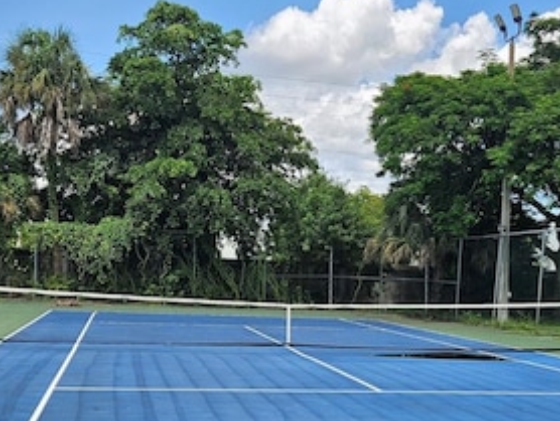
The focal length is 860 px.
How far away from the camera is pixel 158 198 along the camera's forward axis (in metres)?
31.6

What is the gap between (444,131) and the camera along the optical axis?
2687cm

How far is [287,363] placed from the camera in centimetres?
1430

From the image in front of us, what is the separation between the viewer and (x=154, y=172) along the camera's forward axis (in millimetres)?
31788

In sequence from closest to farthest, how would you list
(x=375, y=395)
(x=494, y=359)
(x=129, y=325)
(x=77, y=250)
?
(x=375, y=395) → (x=494, y=359) → (x=129, y=325) → (x=77, y=250)

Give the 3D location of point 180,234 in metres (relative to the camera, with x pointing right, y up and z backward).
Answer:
(-3.75, -0.95, -32.89)

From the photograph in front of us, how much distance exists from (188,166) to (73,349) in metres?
16.5

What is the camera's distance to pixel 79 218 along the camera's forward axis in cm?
3380

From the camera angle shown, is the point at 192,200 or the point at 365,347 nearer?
the point at 365,347

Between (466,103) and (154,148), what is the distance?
1288cm

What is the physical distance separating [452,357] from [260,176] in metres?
17.8

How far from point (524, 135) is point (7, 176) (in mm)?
19220

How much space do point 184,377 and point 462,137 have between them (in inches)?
662

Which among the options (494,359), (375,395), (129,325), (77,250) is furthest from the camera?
(77,250)

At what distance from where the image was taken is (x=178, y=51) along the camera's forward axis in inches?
1332

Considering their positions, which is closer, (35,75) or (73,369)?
(73,369)

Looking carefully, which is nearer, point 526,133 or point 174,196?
point 526,133

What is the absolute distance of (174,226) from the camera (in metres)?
32.7

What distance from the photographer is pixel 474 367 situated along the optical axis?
1444 cm

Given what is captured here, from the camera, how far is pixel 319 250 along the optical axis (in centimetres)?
3507

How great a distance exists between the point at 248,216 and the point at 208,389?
870 inches

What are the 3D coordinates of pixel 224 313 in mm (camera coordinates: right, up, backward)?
(-1880, -3520, -29333)

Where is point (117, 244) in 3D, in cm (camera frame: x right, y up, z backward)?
(-577, -126, -3117)
